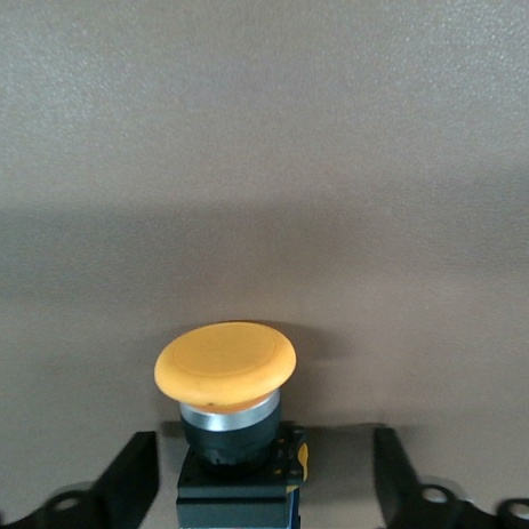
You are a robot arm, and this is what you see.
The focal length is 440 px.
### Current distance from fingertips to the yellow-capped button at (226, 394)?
Looks like 0.061m.

